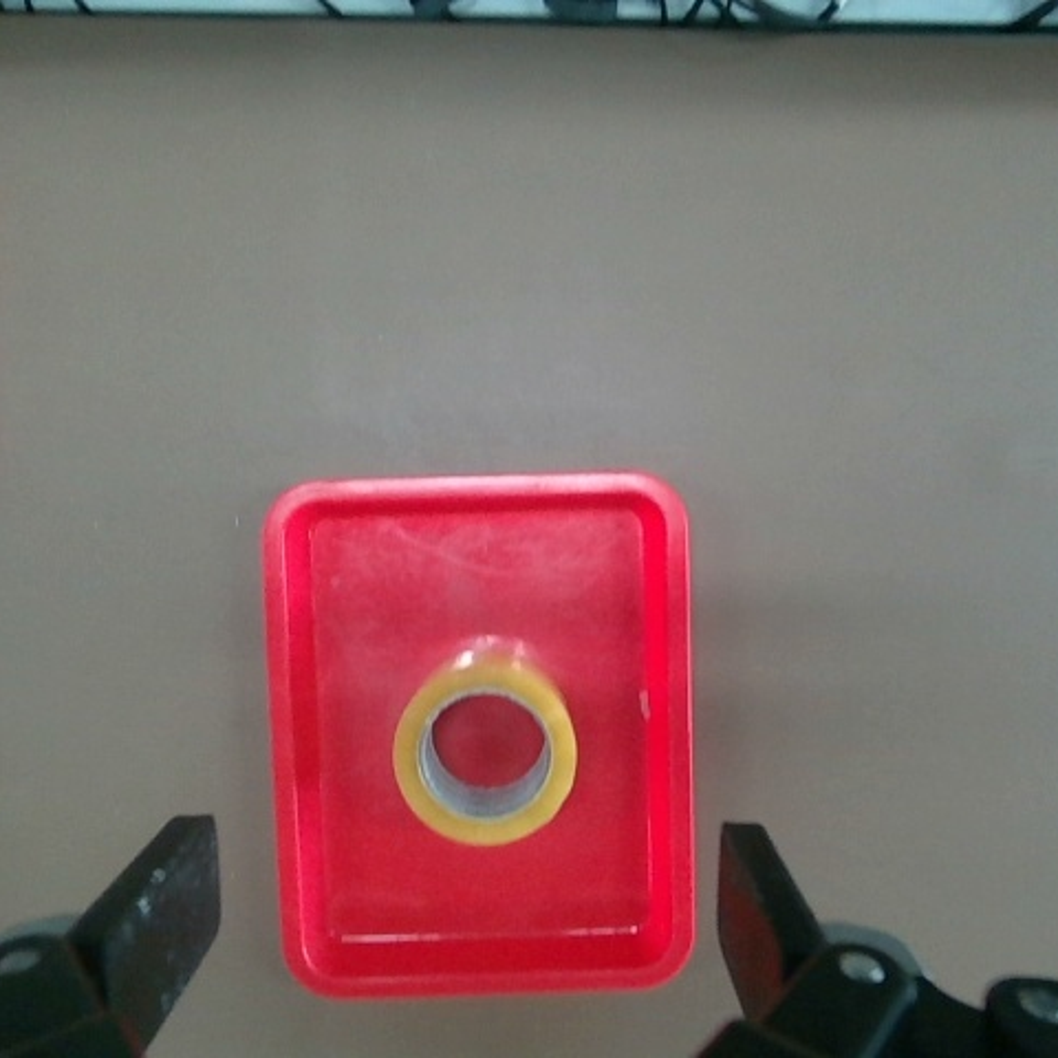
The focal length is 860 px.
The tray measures 0.27 m across.
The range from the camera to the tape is 0.52 m.
